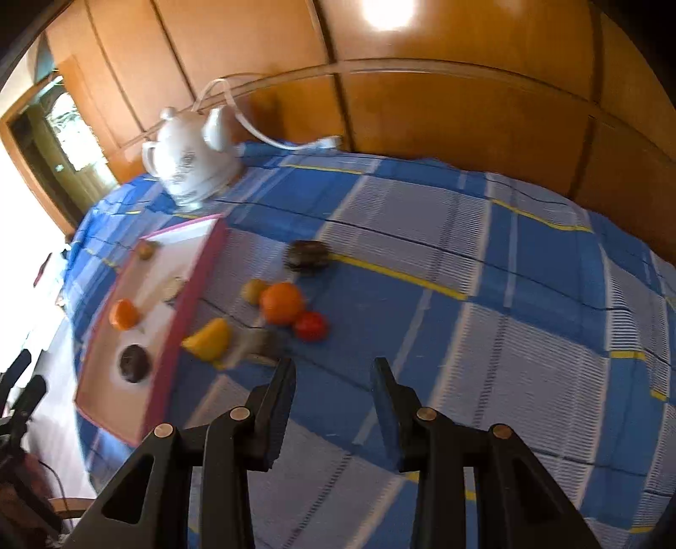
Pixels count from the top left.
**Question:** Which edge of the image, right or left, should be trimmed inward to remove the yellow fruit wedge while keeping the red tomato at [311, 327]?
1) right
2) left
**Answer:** 2

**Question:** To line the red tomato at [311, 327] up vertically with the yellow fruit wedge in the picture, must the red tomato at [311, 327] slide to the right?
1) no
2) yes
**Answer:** 1

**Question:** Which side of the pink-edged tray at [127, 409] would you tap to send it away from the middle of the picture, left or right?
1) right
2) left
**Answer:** 1

